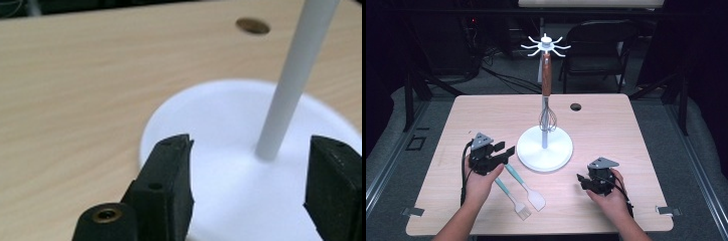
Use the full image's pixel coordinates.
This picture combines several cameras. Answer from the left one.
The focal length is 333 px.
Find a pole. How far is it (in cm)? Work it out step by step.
Pixel: (292, 72)
Opposite edges: (286, 62), (310, 72)
Apparent size = sqrt((310 - 286)**2 + (72 - 62)**2) = 26 px
Physical size ~ 1.7 cm
Distance from the camera = focal length * physical size / apparent size = 333 * 1.7 / 26 = 21.8 cm
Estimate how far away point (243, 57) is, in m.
0.41
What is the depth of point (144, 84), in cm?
34.0
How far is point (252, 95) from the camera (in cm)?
33.9
